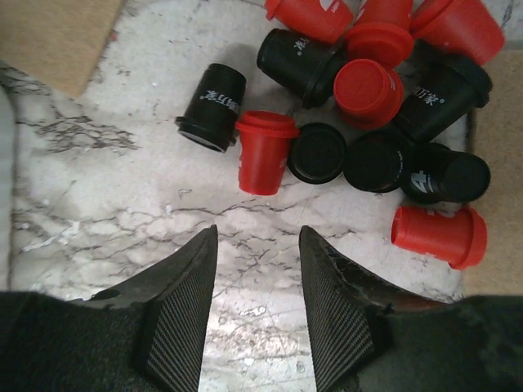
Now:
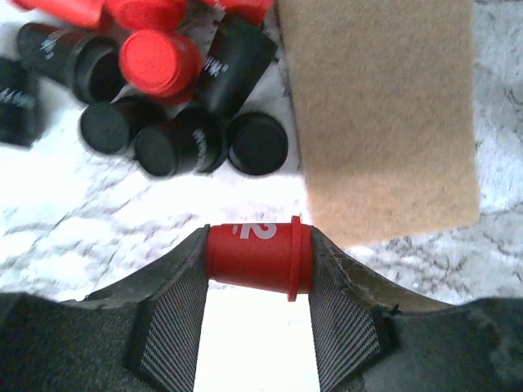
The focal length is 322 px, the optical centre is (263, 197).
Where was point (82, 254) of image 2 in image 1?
[237, 244]
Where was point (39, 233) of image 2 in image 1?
[204, 216]
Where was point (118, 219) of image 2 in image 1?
[281, 218]
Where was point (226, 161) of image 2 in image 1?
[398, 184]
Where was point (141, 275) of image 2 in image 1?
on the gripper
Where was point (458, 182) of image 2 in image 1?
out of view
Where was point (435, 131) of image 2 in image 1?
out of view
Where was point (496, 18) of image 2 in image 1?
out of view
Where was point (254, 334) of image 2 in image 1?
hidden
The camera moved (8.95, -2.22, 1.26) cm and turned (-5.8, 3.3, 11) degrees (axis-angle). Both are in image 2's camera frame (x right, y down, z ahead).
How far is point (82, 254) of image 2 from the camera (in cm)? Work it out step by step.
Match in image 1: (237, 244)
Lens distortion: small
With the camera's turn undone = (237, 244) rotated by (5.8, -3.3, -11) degrees = (225, 217)
Disparity in x = 225 - 82 = 143 px
Pixels from centre = 225 - 263 = -38 px
Depth = (focal length * move right - pixels from centre * move ahead) / disparity = (322 * 8.95 - (-38) * 1.26) / 143 = (2881.9 - (-47.88)) / 143 = 2929.78 / 143 = 20.5 cm
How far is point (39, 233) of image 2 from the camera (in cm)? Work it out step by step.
Match in image 1: (204, 216)
Lens distortion: small
With the camera's turn undone = (204, 216) rotated by (5.8, -3.3, -11) degrees = (187, 196)
Disparity in x = 187 - 39 = 148 px
Pixels from centre = 187 - 263 = -76 px
Depth = (focal length * move right - pixels from centre * move ahead) / disparity = (322 * 8.95 - (-76) * 1.26) / 148 = (2881.9 - (-95.76)) / 148 = 2977.66 / 148 = 20.1 cm
